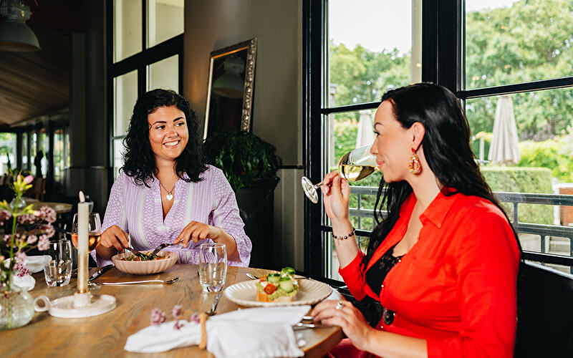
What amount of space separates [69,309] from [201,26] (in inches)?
155

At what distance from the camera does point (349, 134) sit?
334 cm

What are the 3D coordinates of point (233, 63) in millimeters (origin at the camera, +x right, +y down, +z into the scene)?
(-456, -1002, 4184)

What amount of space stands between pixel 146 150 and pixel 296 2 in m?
1.87

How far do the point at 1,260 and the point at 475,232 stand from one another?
1099 millimetres

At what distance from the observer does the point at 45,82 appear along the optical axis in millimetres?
11070

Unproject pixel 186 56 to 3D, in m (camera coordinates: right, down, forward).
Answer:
(-1.04, -1.28, 5.04)

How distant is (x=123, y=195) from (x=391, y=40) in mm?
1908

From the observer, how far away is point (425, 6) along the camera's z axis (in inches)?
105

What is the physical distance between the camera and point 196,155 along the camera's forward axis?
232 centimetres

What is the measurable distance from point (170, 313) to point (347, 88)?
240cm

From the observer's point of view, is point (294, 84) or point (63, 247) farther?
point (294, 84)

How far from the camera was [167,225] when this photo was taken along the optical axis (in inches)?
84.0

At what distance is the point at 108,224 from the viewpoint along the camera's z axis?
2.15 meters

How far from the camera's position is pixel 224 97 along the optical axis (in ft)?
14.1

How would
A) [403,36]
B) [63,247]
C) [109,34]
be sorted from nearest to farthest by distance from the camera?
[63,247] → [403,36] → [109,34]

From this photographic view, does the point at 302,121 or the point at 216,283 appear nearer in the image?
the point at 216,283

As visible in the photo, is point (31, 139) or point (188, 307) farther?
point (31, 139)

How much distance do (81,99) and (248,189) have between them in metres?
6.53

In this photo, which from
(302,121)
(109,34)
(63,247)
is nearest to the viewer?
(63,247)

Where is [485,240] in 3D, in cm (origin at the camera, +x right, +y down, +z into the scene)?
(46, 14, 112)

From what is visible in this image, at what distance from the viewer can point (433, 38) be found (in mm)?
2641

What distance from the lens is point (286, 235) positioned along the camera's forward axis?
12.1ft
